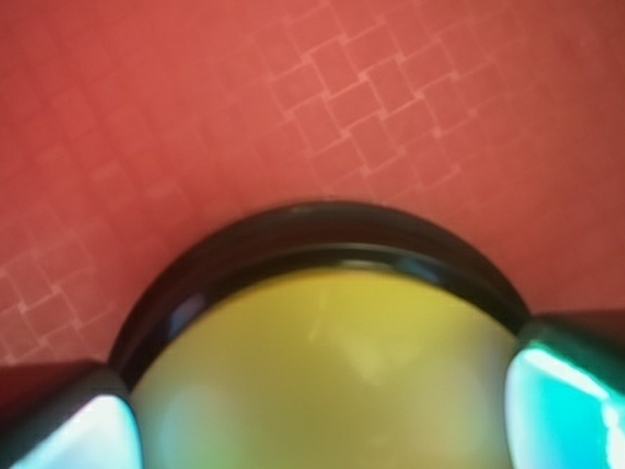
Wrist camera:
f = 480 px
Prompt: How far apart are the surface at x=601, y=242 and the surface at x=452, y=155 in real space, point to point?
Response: 3.9 cm

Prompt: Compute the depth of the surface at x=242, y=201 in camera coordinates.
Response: 9.5 cm

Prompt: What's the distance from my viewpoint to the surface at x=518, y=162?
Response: 9.7 cm

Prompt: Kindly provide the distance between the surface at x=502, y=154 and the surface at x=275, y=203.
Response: 4.8 cm

